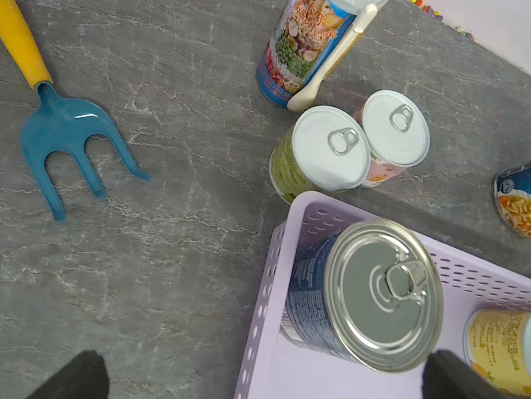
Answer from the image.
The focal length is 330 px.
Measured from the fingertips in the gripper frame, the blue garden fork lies sixteen centimetres to the left, zero centimetres up and twenty-one centimetres forward.
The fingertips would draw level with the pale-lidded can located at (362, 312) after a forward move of eight centimetres.
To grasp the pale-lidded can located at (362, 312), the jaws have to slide right.
